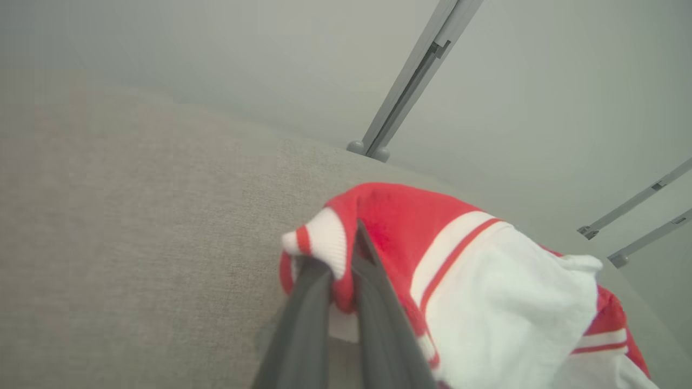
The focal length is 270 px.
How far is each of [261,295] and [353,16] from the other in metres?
0.47

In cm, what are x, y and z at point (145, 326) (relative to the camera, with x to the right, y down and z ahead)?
(-9.1, 5.5, 11.7)

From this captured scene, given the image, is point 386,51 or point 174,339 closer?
point 174,339

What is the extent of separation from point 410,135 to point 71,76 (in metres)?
0.56

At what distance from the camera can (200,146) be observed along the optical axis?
0.21 meters

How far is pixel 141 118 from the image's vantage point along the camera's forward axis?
0.21 metres

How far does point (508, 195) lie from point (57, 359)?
3.111ft

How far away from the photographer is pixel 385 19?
1.456 ft

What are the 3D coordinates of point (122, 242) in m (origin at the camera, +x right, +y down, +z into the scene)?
(-0.118, 0.019, 0.136)

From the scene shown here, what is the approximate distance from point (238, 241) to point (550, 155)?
2.790ft

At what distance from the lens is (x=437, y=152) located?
2.176 feet

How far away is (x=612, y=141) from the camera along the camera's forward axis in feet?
2.30

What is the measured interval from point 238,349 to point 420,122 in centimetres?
58.3

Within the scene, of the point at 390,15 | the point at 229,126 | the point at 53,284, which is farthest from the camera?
the point at 390,15

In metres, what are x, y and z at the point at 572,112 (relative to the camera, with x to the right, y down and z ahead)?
(0.550, -0.229, 0.623)

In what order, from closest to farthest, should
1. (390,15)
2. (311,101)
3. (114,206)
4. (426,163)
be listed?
(114,206) → (390,15) → (311,101) → (426,163)

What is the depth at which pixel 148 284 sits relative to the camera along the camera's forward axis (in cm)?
12.9

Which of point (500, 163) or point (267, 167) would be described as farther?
point (500, 163)

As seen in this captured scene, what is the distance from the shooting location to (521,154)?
70.1 cm

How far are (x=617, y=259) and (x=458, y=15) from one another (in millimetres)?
1045

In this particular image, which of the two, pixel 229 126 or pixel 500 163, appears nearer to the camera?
pixel 229 126

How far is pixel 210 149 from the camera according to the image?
0.705 feet

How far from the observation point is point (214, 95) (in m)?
0.49
